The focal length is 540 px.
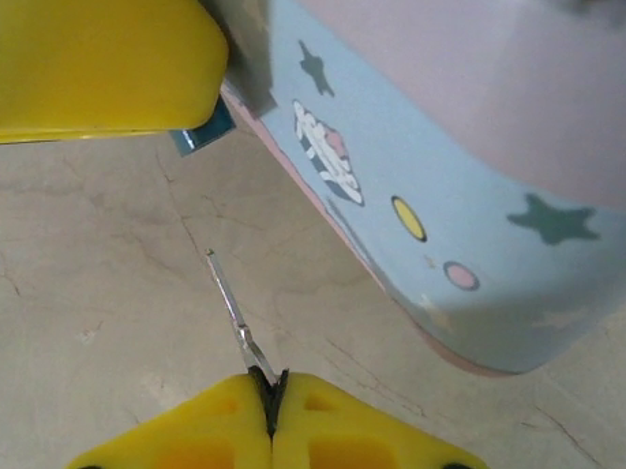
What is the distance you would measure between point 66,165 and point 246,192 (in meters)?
0.080

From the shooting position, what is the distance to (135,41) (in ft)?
0.227

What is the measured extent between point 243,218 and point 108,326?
0.200ft

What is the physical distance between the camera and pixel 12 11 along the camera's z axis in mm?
56

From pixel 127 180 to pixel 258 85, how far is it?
0.374ft

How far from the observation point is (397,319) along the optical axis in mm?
148

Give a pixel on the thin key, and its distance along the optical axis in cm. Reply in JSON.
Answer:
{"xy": [235, 314], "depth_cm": 16.0}

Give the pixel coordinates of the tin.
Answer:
(419, 137)

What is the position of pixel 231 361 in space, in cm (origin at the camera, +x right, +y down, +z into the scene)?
(-2.5, 3.8, 16.2)

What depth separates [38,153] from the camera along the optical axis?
204 millimetres

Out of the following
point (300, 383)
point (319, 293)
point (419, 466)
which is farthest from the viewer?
point (319, 293)

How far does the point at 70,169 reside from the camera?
0.197 meters

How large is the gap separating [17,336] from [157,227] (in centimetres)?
7.2

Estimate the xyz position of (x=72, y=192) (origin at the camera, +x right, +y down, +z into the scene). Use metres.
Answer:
(-0.091, -0.016, 0.194)

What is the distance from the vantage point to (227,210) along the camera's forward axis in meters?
0.171

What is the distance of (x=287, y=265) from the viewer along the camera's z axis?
16.1cm

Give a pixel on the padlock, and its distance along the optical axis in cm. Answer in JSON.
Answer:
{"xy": [198, 137], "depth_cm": 8.8}

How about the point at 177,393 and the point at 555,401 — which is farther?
the point at 177,393

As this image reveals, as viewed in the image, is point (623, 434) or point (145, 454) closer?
point (145, 454)

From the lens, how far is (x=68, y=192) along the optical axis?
19.5cm
